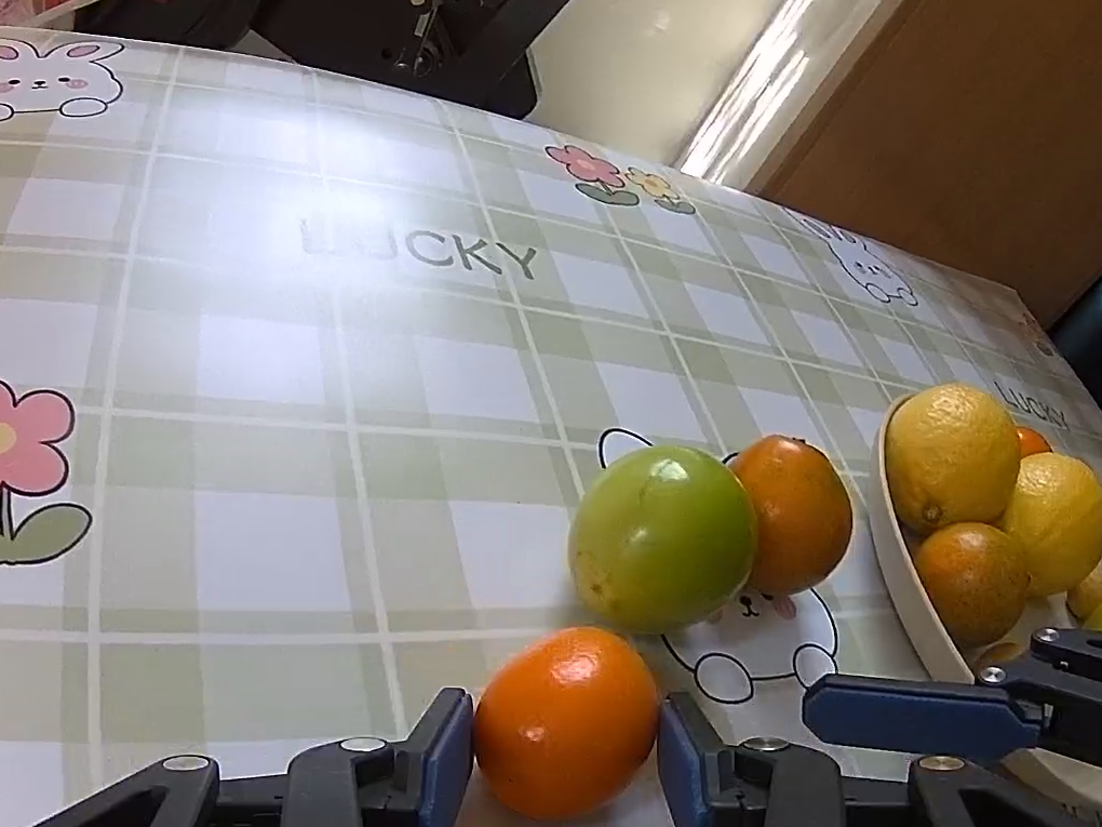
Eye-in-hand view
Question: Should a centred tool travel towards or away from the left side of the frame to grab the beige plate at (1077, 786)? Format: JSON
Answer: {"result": "away from"}

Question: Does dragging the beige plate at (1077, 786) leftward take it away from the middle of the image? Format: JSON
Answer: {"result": "no"}

